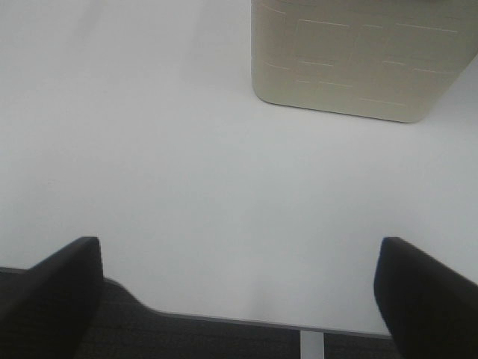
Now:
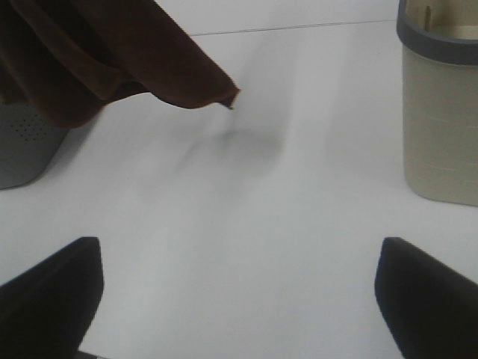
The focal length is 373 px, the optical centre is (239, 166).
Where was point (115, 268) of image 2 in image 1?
out of view
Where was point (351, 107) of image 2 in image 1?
[235, 35]
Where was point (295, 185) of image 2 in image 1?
[177, 93]
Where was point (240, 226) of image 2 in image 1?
[119, 125]
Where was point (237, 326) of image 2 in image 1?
[107, 207]
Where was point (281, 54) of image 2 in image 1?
out of view
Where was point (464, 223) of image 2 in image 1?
[311, 131]
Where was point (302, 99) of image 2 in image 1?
[191, 22]
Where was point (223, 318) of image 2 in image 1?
[94, 201]
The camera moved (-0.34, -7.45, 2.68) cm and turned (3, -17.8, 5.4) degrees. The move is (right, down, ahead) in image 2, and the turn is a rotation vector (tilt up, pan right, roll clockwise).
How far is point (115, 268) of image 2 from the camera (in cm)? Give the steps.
Match in image 1: out of view, so can't triangulate
Estimated depth ≈ 38.2 cm
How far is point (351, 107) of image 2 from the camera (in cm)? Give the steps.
Match in image 1: (235, 35)
Lens distortion: small
Corrected for the turn = (235, 35) rotated by (-3, 17.8, -5.4) degrees = (341, 47)
Disparity in y = 47 - 107 = -60 px
Pixels from centre = 47 - 166 = -119 px
Depth = (focal length × move down - pixels from centre × move ahead) / disparity = (373 × (-7.45) - (-119) × 2.68) / (-60) = (-2778.85 - (-318.92)) / (-60) = -2459.93 / (-60) = 41.0 cm
